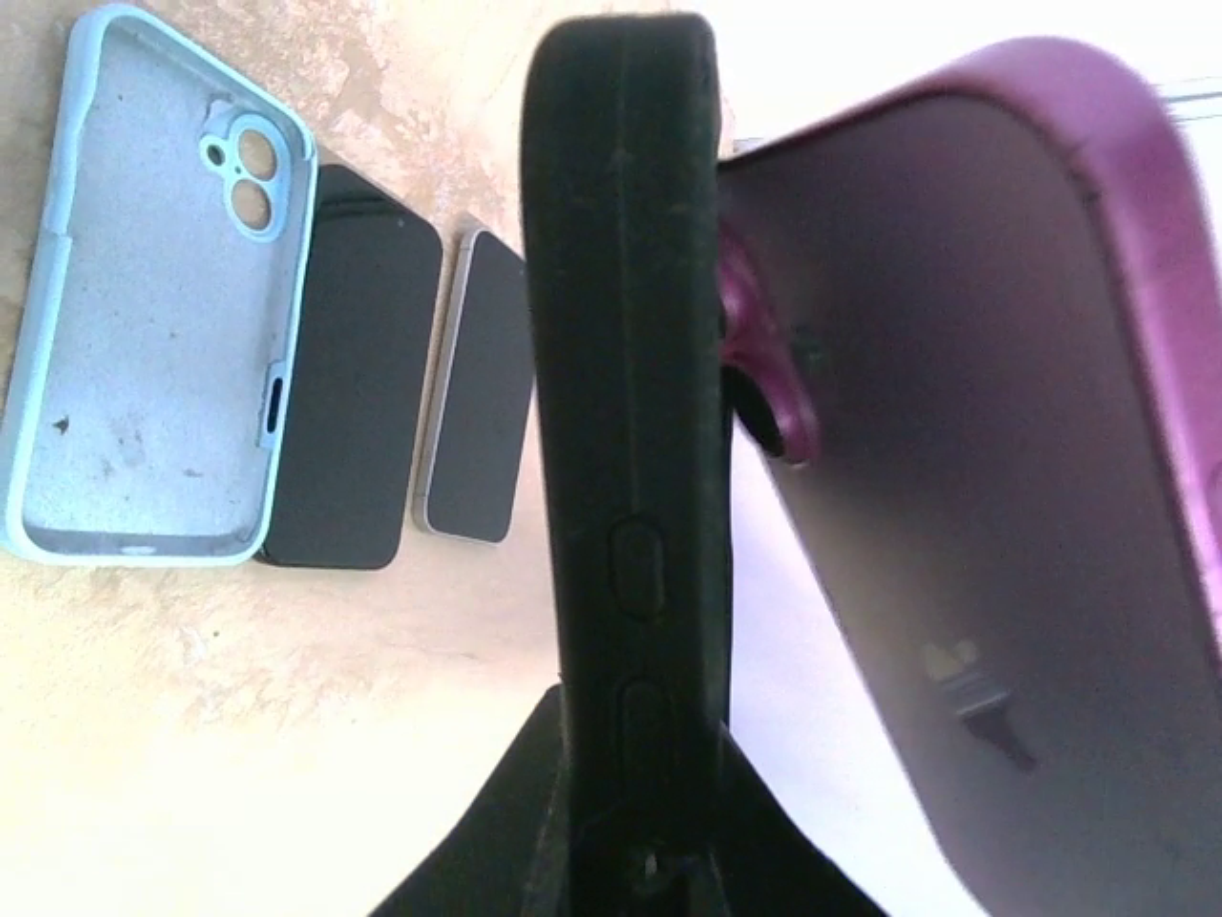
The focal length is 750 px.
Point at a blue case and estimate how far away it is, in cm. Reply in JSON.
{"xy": [159, 325], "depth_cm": 21.6}
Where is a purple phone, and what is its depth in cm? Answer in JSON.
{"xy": [969, 285], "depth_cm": 5.6}
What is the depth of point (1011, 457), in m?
0.06
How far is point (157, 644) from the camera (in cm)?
22.3
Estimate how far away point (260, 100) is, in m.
0.24
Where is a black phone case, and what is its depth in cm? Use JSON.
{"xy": [375, 256], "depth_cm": 28.9}
